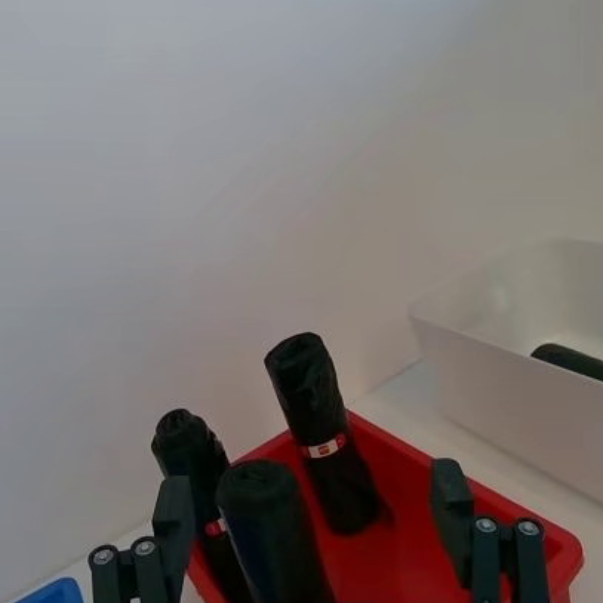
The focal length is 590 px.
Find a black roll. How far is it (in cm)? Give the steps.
Location: (268, 535)
Edge pixels: (236, 549), (309, 525)
Span in pixels = √((309 − 236)² + (549 − 525)²) = 77 px
Real span ≈ 3.7 cm
Distance = focal length × real span / span in pixels = 590 × 3.7 / 77 = 28.4 cm
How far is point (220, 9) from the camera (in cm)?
49.0
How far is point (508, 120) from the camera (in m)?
0.67
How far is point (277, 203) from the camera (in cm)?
54.9
